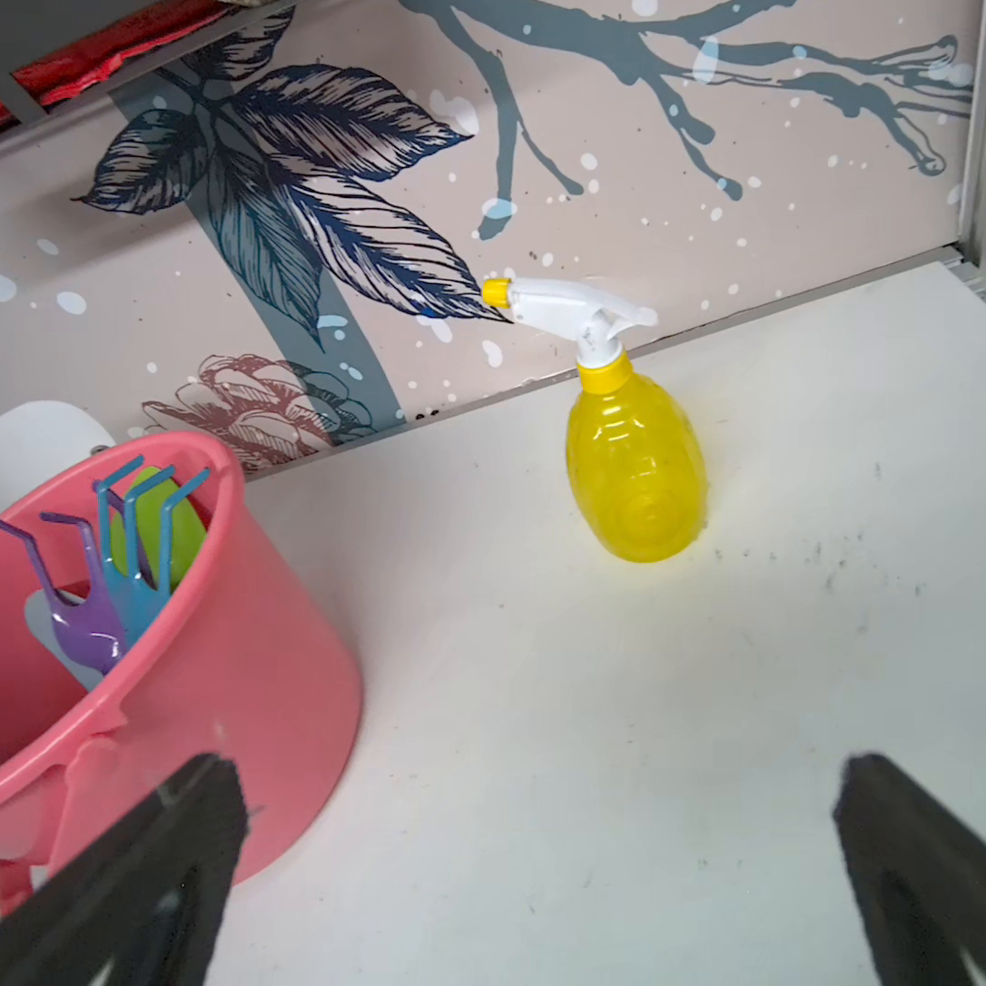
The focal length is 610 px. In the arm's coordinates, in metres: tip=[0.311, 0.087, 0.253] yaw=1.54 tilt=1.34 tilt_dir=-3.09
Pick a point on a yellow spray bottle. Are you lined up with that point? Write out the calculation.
Yellow spray bottle: pixel (637, 473)
Going straight down, the gripper lands: below the image
Offset right in the image ~ 0.006 m
Offset up in the image ~ 0.224 m
Image right, in the arm's axes = (cos(yaw), sin(yaw)) = (cos(1.54), sin(1.54)) = (0.031, 1.000)
Image up, in the arm's axes = (-sin(yaw), cos(yaw)) = (-1.000, 0.031)
Move = offset right * image right + offset up * image up = 0.006 * (0.031, 1.000) + 0.224 * (-1.000, 0.031) = (-0.224, 0.013) m
Target = tip + move = (0.311, 0.087) + (-0.224, 0.013) = (0.087, 0.100) m
Length of the move = sqrt((-0.224)**2 + 0.013**2) = 0.224 m
Lined up (within 0.02 m)? 0.224 >= 0.02, so no
